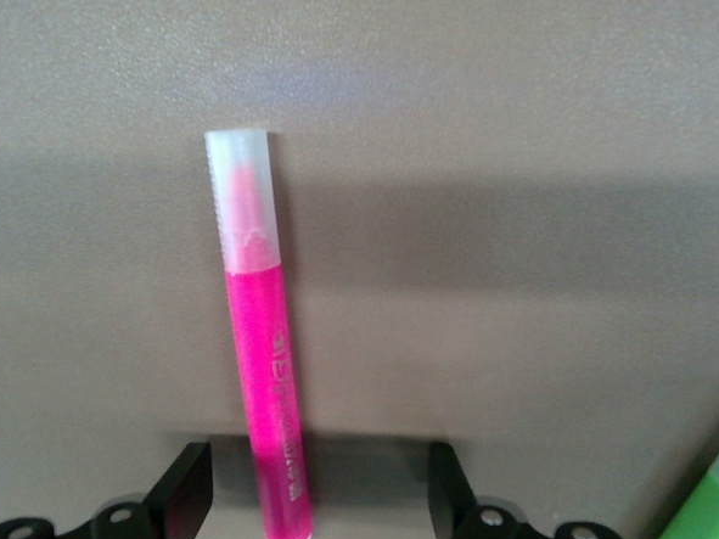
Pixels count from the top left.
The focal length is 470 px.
left shift needed to align gripper with the magenta-pink pen at (239, 163)? Reply YES or NO.

YES

Say how far the tool tip is from the green pen at (701, 535).

4.7 in

In the wrist camera's image, what's the vertical gap between the magenta-pink pen at (239, 163) and the gripper's pointing direction?

up: 3.8 in

